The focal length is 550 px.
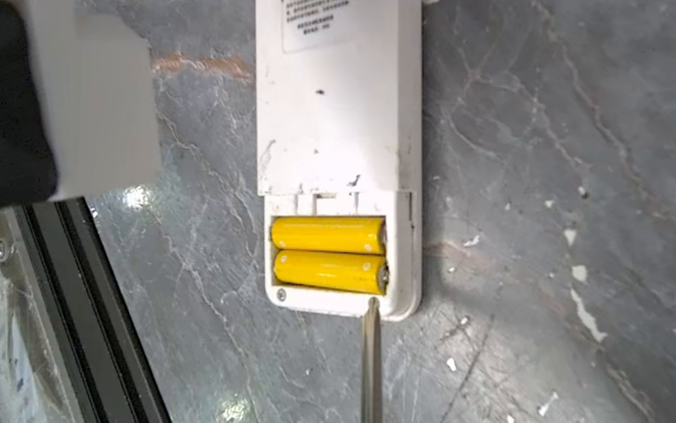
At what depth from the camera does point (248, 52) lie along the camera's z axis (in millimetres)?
211

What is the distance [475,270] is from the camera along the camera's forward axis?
0.154m

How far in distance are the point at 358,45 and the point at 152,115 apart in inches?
2.82

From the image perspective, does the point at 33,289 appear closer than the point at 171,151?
No

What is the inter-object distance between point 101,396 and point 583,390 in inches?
8.82

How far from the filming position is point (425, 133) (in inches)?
6.47

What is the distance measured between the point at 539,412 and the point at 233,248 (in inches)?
4.92

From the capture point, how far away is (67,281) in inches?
11.31

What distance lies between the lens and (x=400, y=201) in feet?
0.512

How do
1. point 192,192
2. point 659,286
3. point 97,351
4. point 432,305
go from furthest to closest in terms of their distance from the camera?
point 97,351, point 192,192, point 432,305, point 659,286

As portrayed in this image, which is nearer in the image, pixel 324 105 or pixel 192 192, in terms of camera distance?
pixel 324 105

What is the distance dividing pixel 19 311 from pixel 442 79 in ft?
0.888

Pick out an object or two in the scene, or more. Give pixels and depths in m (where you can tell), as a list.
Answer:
- remote (335, 84): 0.165 m
- screwdriver (371, 405)

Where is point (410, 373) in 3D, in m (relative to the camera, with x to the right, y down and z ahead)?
(0.023, 0.047, 0.167)

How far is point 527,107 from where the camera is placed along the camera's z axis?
0.477 feet

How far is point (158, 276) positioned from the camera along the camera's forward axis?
245 millimetres

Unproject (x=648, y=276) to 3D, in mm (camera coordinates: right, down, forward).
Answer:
(75, 15, 127)

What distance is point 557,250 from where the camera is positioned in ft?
0.460
